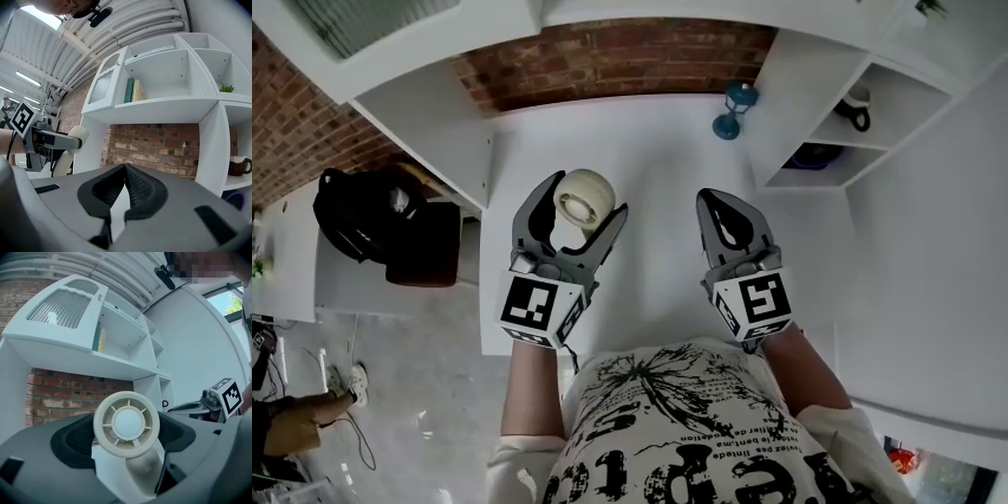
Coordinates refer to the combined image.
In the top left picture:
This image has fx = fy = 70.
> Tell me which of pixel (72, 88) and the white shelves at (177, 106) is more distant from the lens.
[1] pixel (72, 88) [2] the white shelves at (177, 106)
1
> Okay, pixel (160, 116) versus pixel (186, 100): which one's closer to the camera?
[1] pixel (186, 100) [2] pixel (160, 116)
1
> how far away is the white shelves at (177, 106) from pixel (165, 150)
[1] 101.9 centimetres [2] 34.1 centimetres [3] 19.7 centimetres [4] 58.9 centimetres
2
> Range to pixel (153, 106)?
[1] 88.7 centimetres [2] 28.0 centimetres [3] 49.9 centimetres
2
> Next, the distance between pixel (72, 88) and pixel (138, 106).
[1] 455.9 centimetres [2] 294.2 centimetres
2
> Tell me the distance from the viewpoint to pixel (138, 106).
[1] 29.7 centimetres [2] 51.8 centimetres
1
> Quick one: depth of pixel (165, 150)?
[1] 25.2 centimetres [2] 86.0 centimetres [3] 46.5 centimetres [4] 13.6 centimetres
3
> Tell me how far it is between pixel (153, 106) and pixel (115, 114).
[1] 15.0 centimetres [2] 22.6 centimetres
2
